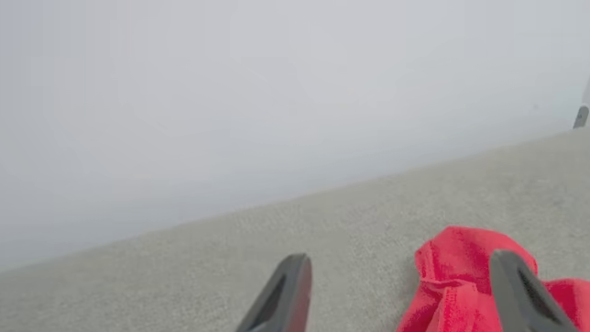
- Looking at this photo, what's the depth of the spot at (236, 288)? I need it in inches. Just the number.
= 13.8
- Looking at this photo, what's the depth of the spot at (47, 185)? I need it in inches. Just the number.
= 20.0
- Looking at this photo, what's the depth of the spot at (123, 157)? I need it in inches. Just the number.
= 20.3
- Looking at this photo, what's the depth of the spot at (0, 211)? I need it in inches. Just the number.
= 20.0
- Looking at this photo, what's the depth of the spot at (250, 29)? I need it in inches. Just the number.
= 19.2
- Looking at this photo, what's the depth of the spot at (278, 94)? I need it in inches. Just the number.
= 21.0
